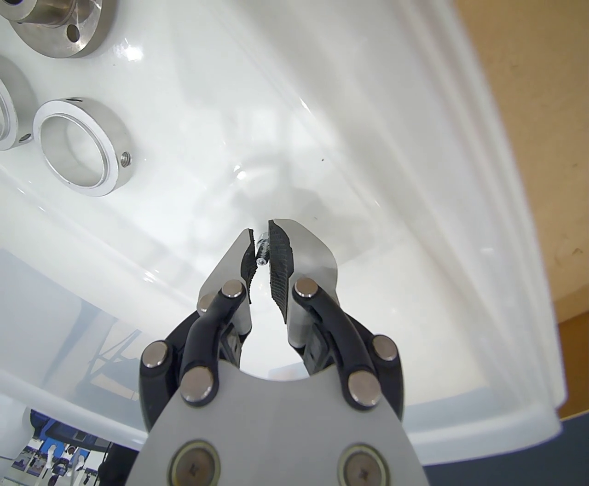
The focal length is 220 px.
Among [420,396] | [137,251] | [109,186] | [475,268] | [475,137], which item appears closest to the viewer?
[475,137]

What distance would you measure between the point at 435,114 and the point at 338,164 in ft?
0.154

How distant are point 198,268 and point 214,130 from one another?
0.339 ft

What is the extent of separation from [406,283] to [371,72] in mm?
131

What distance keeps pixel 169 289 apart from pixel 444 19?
234 millimetres

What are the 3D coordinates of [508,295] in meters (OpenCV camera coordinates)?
(0.164, 0.044, 0.148)

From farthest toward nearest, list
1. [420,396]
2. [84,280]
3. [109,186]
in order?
[420,396], [84,280], [109,186]

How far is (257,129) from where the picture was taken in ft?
0.345

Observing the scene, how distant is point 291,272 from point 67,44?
0.137 meters

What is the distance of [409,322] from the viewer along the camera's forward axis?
0.600 feet

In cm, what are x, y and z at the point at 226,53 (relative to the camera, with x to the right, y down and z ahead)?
(-2.3, -7.5, 8.8)

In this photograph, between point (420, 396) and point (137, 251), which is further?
point (420, 396)

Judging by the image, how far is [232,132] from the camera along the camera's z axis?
108 mm

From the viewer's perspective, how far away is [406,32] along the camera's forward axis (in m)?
0.077

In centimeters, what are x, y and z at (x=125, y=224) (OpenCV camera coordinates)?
(-10.7, -0.7, 15.1)

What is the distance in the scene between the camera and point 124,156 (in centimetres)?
11.5

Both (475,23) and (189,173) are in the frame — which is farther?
(189,173)

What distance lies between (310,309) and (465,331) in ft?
0.626

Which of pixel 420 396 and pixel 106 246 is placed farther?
pixel 420 396

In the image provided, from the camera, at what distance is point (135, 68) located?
0.095 m

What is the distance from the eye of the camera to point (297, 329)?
88 mm

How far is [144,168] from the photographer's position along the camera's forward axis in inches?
4.89

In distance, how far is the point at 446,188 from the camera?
11.0cm
